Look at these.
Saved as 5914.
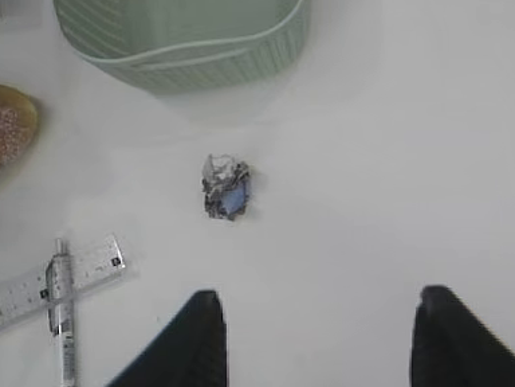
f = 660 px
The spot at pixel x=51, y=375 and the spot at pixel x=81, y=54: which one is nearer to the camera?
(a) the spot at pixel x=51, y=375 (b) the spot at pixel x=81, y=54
(b) the spot at pixel x=81, y=54
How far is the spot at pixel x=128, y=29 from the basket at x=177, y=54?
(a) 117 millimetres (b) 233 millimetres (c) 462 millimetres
(a) 117 millimetres
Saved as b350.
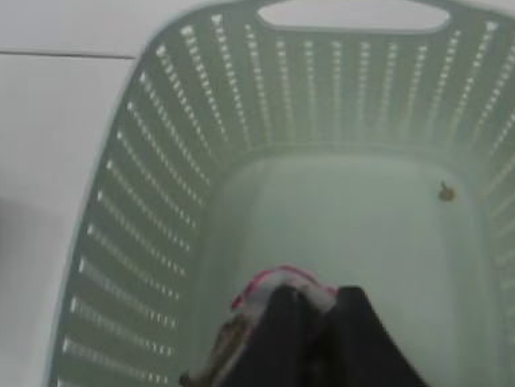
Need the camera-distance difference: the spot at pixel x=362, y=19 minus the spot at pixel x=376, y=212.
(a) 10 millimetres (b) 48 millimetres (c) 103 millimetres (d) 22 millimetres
(b) 48 millimetres
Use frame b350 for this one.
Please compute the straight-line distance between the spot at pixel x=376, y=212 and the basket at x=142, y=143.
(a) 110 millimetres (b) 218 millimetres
(a) 110 millimetres
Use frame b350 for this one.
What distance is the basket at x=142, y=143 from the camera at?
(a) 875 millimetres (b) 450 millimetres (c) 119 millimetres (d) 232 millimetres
(d) 232 millimetres
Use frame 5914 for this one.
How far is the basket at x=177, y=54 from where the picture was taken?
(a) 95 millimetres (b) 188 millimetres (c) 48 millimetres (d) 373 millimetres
(d) 373 millimetres
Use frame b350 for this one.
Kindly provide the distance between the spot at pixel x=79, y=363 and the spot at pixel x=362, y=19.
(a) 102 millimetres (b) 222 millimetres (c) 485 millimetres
(b) 222 millimetres
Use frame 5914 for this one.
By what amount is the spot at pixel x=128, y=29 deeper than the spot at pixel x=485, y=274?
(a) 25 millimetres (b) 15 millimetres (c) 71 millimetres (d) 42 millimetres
(c) 71 millimetres
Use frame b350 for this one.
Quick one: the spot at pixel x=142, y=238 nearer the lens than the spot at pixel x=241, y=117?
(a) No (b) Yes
(b) Yes
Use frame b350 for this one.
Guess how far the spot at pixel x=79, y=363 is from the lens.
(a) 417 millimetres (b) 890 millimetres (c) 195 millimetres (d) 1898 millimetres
(c) 195 millimetres
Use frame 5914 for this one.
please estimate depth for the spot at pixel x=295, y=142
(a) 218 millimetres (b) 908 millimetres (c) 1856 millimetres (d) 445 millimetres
(d) 445 millimetres
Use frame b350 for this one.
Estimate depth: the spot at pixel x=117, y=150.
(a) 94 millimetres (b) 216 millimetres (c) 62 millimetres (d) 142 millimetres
(b) 216 millimetres
